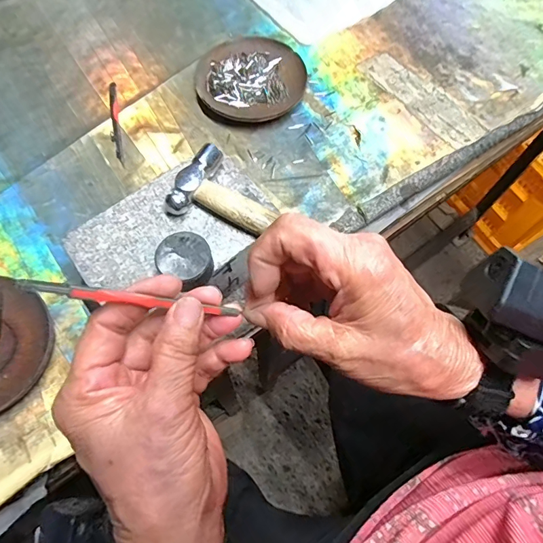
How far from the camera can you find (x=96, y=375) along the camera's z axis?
192mm

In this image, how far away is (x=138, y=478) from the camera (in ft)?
0.560

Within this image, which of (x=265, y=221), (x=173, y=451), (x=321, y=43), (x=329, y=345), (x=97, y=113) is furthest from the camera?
(x=321, y=43)

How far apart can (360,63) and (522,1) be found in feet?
0.803

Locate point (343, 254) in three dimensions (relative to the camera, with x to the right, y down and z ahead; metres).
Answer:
(0.032, -0.007, 0.183)

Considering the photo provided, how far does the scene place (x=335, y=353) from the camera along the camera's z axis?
0.652 feet

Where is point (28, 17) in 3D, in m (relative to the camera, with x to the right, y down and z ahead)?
(-0.284, -0.297, 0.489)

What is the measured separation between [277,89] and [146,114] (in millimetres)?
139

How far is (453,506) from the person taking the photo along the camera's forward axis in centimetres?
25.3

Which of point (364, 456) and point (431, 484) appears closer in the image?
point (431, 484)

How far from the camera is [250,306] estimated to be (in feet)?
0.740

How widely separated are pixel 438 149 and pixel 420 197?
64 mm

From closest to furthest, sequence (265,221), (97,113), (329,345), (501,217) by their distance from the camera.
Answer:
(329,345) → (265,221) → (97,113) → (501,217)

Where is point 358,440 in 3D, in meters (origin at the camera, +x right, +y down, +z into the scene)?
(0.087, 0.169, 0.417)

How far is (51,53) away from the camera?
470 millimetres

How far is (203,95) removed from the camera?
43.5cm

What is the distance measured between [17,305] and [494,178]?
0.913 m

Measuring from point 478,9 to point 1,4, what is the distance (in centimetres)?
57.6

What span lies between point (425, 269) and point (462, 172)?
0.612m

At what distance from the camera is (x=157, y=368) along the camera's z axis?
0.190 m

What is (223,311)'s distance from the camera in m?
0.221

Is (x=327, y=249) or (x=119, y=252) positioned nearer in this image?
(x=327, y=249)
